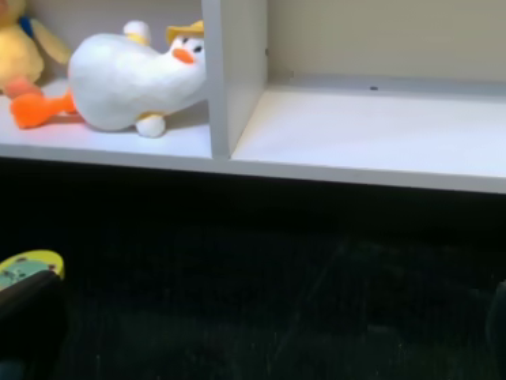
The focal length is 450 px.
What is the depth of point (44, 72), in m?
0.465
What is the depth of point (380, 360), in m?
0.276
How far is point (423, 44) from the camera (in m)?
0.460
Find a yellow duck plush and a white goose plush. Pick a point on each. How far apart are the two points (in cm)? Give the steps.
Yellow duck plush: at (0, 38), depth ≈ 41.7 cm
White goose plush: at (133, 85), depth ≈ 33.5 cm
Offset across the image ≈ 16.2 cm
Depth offset = 41.7 - 33.5 = 8.2 cm
Total distance = √(offset across the image² + depth offset²) = √(16.2² + 8.2²) = 18.2 cm
